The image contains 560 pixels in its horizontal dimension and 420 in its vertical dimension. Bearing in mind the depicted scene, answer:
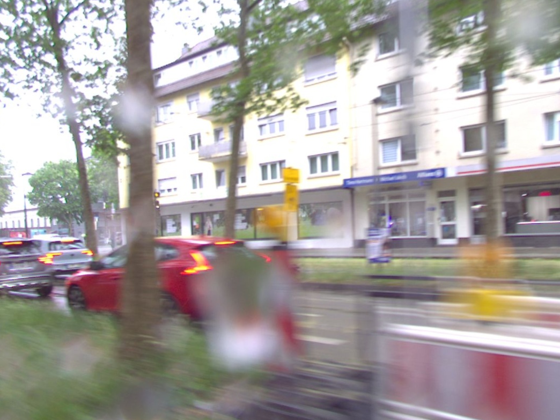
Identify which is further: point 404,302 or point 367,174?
point 367,174

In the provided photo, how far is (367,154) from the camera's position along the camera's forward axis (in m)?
28.7

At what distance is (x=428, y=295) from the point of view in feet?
11.9

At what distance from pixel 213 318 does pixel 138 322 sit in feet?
5.53

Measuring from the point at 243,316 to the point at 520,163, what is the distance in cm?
1857

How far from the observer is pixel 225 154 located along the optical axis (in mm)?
34692

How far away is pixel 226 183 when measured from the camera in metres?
36.4

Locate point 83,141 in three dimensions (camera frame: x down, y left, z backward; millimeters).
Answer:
(-2680, 7949, -22240)

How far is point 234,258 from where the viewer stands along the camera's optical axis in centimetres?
768

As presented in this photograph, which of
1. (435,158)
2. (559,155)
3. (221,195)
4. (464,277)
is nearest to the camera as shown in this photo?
(464,277)

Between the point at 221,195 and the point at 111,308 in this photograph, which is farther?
the point at 221,195

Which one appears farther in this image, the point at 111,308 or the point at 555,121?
the point at 555,121

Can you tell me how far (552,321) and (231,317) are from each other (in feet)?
19.2

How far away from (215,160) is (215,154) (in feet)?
1.37

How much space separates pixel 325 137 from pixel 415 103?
2726 centimetres

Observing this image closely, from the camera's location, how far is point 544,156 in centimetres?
2265

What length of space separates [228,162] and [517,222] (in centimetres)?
1811

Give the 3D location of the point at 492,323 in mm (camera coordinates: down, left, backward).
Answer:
(2190, -4238, -10422)

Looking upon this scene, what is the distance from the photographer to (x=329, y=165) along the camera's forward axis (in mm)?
30630

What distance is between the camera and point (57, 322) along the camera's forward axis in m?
7.49

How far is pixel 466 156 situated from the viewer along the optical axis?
25.2m

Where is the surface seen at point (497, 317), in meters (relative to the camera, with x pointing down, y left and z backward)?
(2.01, -4.18, -10.05)

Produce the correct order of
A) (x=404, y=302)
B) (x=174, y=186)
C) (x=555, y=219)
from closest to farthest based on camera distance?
(x=404, y=302)
(x=555, y=219)
(x=174, y=186)
